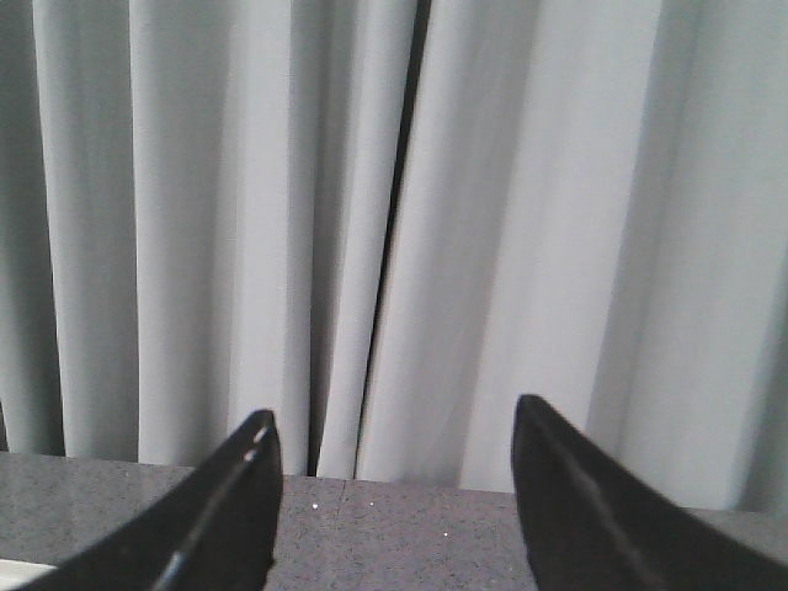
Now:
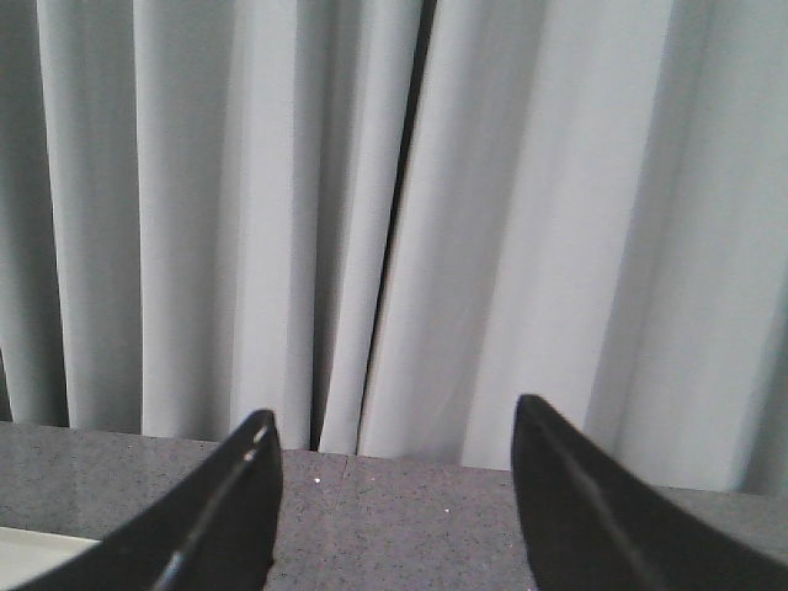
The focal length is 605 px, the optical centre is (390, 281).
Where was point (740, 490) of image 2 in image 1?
[740, 508]
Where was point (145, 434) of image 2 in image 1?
[142, 461]
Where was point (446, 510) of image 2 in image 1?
[445, 534]
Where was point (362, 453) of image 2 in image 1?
[360, 478]
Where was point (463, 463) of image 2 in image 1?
[462, 485]
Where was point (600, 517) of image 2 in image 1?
on the gripper
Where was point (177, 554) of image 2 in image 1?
on the gripper
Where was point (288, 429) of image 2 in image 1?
[286, 452]
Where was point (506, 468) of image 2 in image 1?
[505, 489]
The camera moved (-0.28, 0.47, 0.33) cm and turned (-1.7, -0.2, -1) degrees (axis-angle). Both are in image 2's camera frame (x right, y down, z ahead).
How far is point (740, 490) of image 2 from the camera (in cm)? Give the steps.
Match in image 1: (740, 508)
Lens distortion: small
With the camera's turn undone = (740, 508) rotated by (1.7, 0.2, 1) degrees = (735, 494)
Parallax in x = 735 - 740 = -5 px, too small to triangulate
Estimated depth ≈ 66.4 cm
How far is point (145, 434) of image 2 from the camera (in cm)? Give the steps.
Match in image 1: (142, 461)
Lens distortion: small
With the camera's turn undone = (142, 461) rotated by (1.7, 0.2, 1) degrees = (144, 437)
Parallax in y = 437 - 434 = 3 px, too small to triangulate
Estimated depth ≈ 68.3 cm
